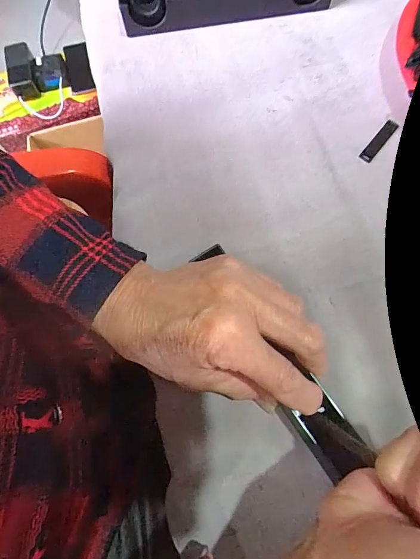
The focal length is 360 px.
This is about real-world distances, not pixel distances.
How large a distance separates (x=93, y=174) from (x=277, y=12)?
243 mm

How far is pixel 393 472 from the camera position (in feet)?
0.446

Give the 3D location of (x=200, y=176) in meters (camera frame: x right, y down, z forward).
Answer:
(-0.008, -0.084, 0.292)

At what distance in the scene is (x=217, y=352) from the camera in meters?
0.178

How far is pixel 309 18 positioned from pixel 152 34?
0.155 m

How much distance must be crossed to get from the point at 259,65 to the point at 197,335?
0.906 feet

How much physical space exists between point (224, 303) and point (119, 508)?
19.5 cm

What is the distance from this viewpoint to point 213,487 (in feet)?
0.704

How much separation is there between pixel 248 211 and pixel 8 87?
883 millimetres

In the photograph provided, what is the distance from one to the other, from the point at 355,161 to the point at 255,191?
0.281ft

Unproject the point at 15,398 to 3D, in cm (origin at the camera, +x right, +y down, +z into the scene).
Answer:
(-9.9, 6.1, 18.2)

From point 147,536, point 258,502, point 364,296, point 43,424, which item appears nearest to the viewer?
point 43,424

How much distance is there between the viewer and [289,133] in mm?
305

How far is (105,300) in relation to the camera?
0.666ft

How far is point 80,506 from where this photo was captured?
210 mm

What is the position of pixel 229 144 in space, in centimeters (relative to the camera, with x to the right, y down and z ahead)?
(1.7, -11.3, 30.1)

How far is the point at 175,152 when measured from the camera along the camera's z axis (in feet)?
0.982

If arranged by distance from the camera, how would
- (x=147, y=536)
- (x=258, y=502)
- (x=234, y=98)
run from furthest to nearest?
(x=234, y=98), (x=147, y=536), (x=258, y=502)

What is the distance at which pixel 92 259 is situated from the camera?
208 mm

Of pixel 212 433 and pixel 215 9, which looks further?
pixel 215 9

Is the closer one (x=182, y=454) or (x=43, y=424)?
(x=43, y=424)

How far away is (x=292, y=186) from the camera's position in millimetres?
286
